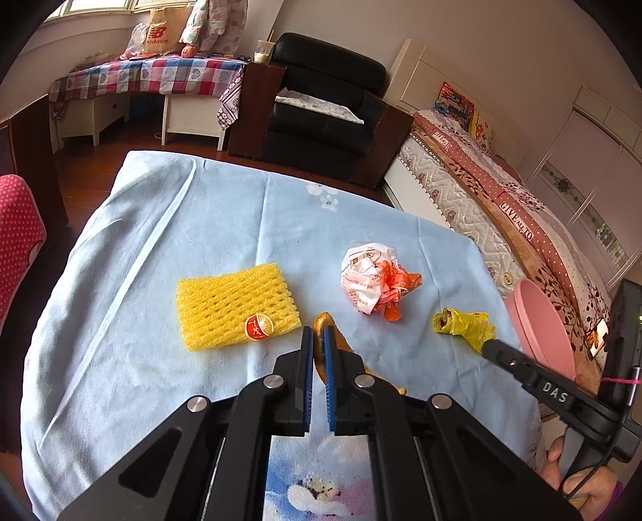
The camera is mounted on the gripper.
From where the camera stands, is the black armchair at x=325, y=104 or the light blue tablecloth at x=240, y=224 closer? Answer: The light blue tablecloth.
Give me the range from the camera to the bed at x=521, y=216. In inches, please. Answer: 25.1 in.
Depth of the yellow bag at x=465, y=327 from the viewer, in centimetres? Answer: 20.7 cm.
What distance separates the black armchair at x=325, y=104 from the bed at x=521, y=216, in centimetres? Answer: 113.8 cm.
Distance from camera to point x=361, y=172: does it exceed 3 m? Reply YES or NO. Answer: NO.
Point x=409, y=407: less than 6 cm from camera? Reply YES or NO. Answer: NO.
